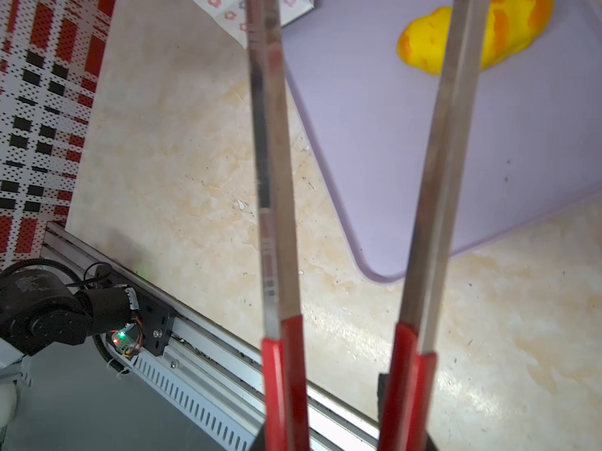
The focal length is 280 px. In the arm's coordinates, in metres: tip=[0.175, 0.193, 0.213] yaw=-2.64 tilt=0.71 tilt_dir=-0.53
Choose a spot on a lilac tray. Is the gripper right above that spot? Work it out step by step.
Lilac tray: at (572, 124)
Spot straight below the gripper: (419, 320)
Offset right in the picture ~ 0.135 m
Offset up in the picture ~ 0.159 m
Picture right, in the arm's axes = (cos(yaw), sin(yaw)) = (cos(-2.64), sin(-2.64)) = (-0.877, -0.481)
Picture up, in the arm's axes = (-sin(yaw), cos(yaw)) = (0.481, -0.877)
Move = offset right * picture right + offset up * picture up = 0.135 * (-0.877, -0.481) + 0.159 * (0.481, -0.877) = (-0.042, -0.204) m
Goal = tip + move = (0.175, 0.193) + (-0.042, -0.204) = (0.133, -0.011) m
Distance to move = sqrt((-0.042)**2 + (-0.204)**2) = 0.208 m
Lined up (within 0.02 m)? 0.208 >= 0.02, so no
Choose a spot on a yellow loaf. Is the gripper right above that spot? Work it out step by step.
Yellow loaf: at (517, 21)
Spot straight below the gripper: (419, 320)
Offset right in the picture ~ 0.095 m
Offset up in the picture ~ 0.231 m
Picture right, in the arm's axes = (cos(yaw), sin(yaw)) = (cos(-2.64), sin(-2.64)) = (-0.877, -0.481)
Picture up, in the arm's axes = (-sin(yaw), cos(yaw)) = (0.481, -0.877)
Move = offset right * picture right + offset up * picture up = 0.095 * (-0.877, -0.481) + 0.231 * (0.481, -0.877) = (0.028, -0.248) m
Goal = tip + move = (0.175, 0.193) + (0.028, -0.248) = (0.203, -0.055) m
Distance to move = sqrt(0.028**2 + (-0.248)**2) = 0.250 m
Lined up (within 0.02 m)? 0.250 >= 0.02, so no
